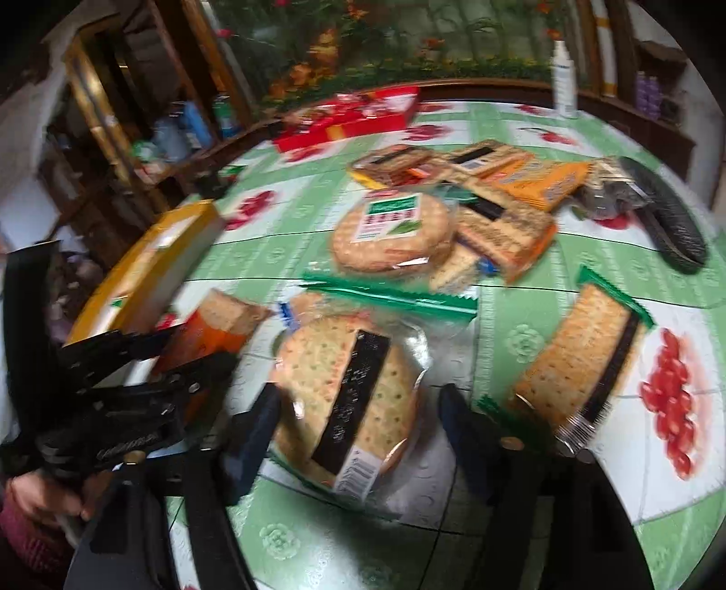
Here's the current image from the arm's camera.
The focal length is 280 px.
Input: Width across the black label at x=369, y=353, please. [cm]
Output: It's about 1.2 cm across.
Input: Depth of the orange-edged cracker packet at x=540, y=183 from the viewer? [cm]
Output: That's 15.5 cm.
